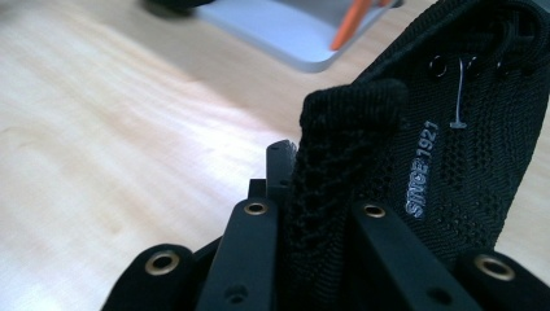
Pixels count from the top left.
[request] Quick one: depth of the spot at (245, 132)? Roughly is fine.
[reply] ~9 inches.
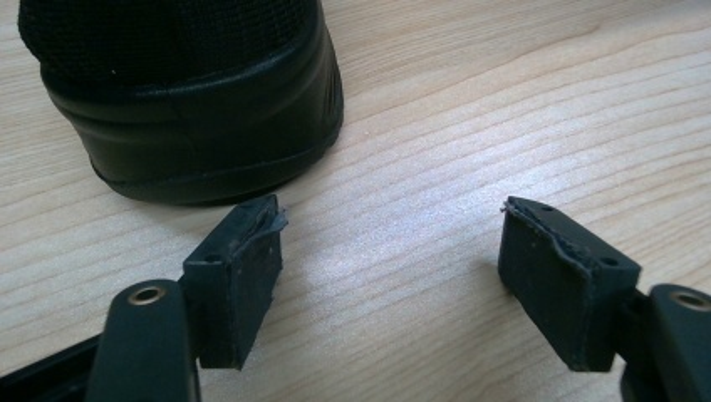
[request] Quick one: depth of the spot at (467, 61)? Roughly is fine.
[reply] ~6 inches.
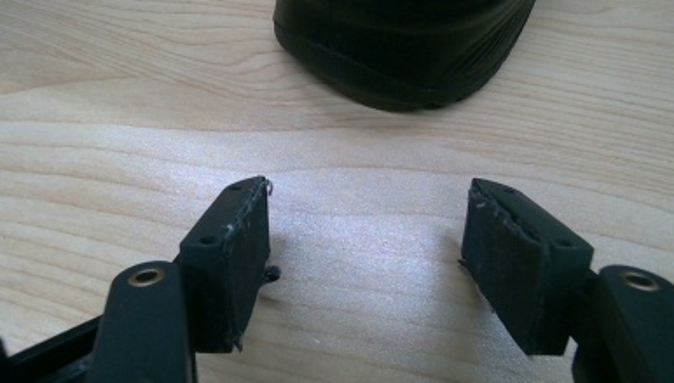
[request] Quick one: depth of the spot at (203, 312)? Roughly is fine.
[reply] ~3 inches.
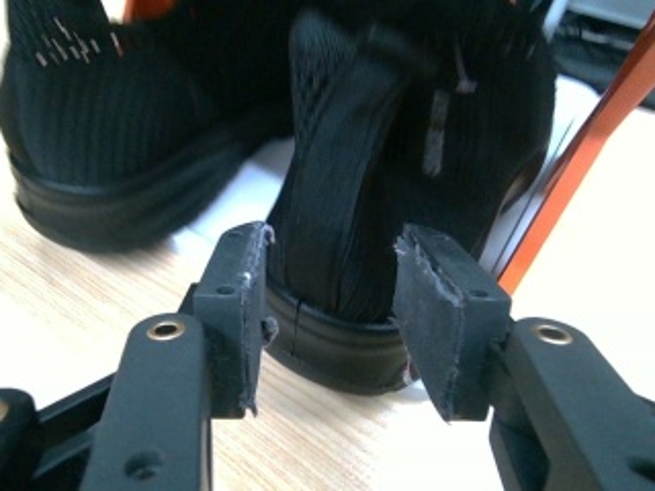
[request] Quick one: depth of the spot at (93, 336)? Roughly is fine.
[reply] ~8 inches.
